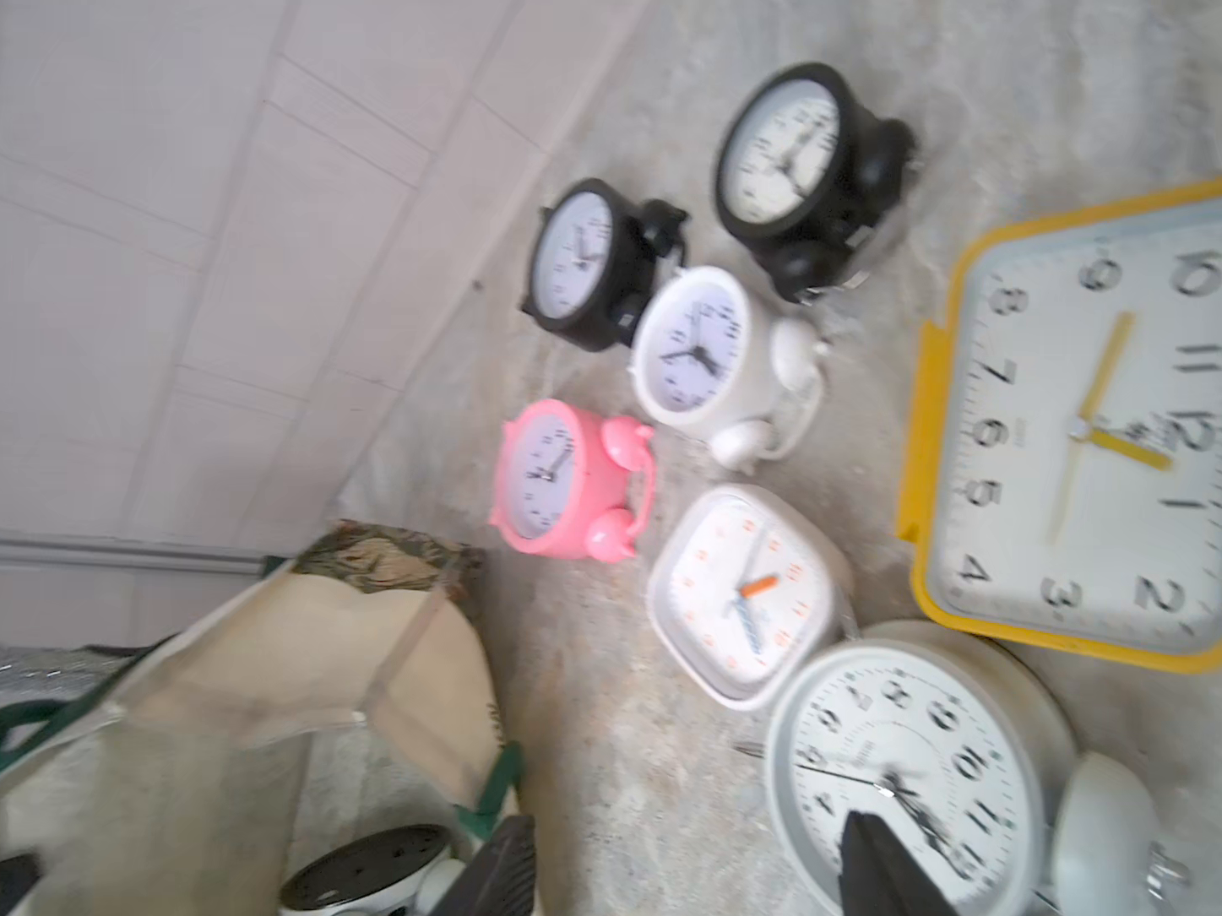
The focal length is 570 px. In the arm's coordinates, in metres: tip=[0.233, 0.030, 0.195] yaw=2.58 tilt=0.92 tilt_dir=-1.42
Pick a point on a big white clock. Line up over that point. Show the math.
Big white clock: at (904, 785)
Where the gripper would land: (964, 719)
Error right in the picture: about -0.025 m
Error up in the picture: about -0.025 m
Picture right, in the arm's axes = (cos(yaw), sin(yaw)) = (cos(2.58), sin(2.58)) = (-0.846, 0.533)
Picture up, in the arm's axes = (-sin(yaw), cos(yaw)) = (-0.533, -0.846)
Move = error right * picture right + error up * picture up = -0.025 * (-0.846, 0.533) + (-0.025) * (-0.533, -0.846) = (0.034, 0.008) m
Goal = tip + move = (0.233, 0.030) + (0.034, 0.008) = (0.267, 0.038) m
Length of the move = sqrt(0.034^2 + 0.008^2) = 0.035 m
Lined up to begin with (within 0.02 m)? 0.035 >= 0.02, so no
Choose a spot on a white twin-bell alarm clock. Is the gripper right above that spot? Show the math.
White twin-bell alarm clock: at (371, 889)
Where the gripper would land: (964, 719)
Error right in the picture: about -0.385 m
Error up in the picture: about -0.141 m
Picture right, in the arm's axes = (cos(yaw), sin(yaw)) = (cos(2.58), sin(2.58)) = (-0.846, 0.533)
Picture up, in the arm's axes = (-sin(yaw), cos(yaw)) = (-0.533, -0.846)
Move = error right * picture right + error up * picture up = -0.385 * (-0.846, 0.533) + (-0.141) * (-0.533, -0.846) = (0.401, -0.086) m
Goal = tip + move = (0.233, 0.030) + (0.401, -0.086) = (0.634, -0.056) m
Length of the move = sqrt(0.401^2 + (-0.086)^2) = 0.410 m
Lined up (within 0.02 m)? 0.410 >= 0.02, so no
